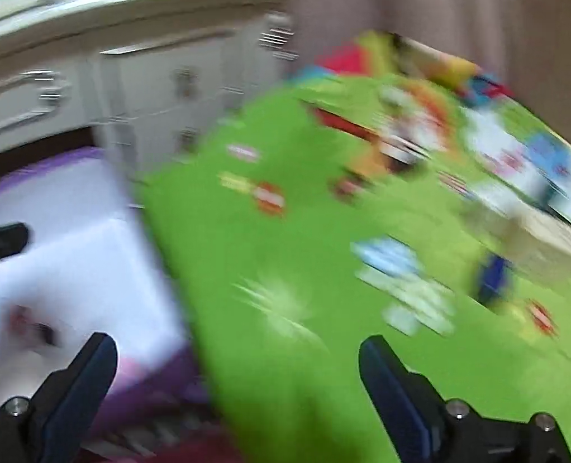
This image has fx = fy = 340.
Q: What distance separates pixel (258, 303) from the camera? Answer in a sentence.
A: Pixel (258, 303) appears at a camera distance of 23.9 cm.
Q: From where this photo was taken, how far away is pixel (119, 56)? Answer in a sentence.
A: Seen from the camera, pixel (119, 56) lies at a depth of 40.6 cm.
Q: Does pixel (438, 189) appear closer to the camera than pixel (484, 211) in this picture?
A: No.
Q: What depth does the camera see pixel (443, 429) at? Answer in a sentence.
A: Relative to the camera, pixel (443, 429) sits at a depth of 6.7 cm.
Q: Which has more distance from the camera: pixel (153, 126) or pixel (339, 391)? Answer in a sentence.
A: Of pixel (339, 391) and pixel (153, 126), the more remote from the camera is pixel (153, 126).
